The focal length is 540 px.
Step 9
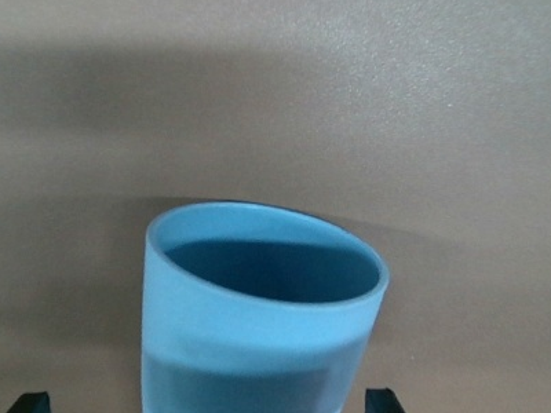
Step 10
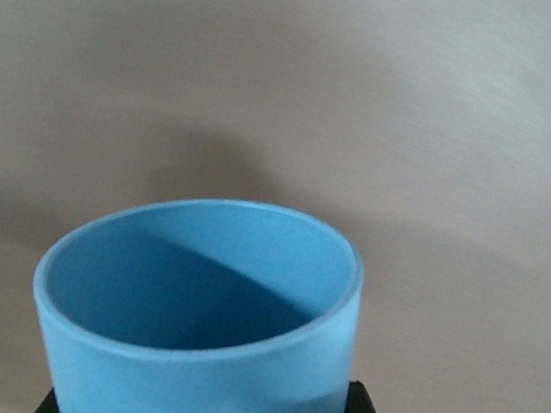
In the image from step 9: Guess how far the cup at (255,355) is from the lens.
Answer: around 5.7 in
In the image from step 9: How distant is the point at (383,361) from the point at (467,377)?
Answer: around 1.4 in
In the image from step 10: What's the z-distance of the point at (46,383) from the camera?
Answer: around 10.7 in
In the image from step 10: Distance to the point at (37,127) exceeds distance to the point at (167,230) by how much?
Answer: around 3.0 in
